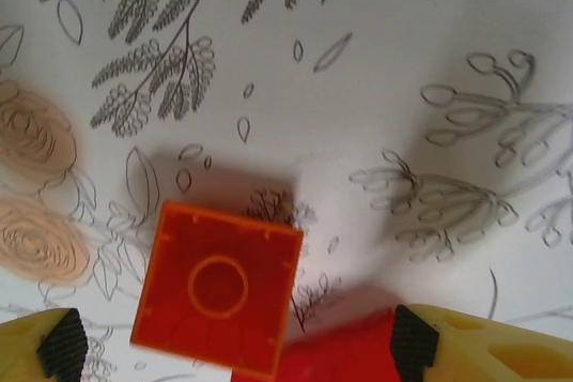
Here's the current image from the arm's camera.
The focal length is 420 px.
Prompt: The red lego at (336, 377): how far in front of the fingers, along the direction the hand points (inches)? Leave out the unit.
Response: 0.3

Prompt: How far must the arm move sideways so the gripper is aligned with the orange lego at (215, 299) (inches)?
Response: 0.2 left

Prompt: Are you pointing at the red lego at (336, 377) closely enough that the miss is under 0.6 in?
Response: No.

Prompt: How far does the camera sit from the orange lego at (215, 299) (inches)? Leave out the unit.
Response: 3.6

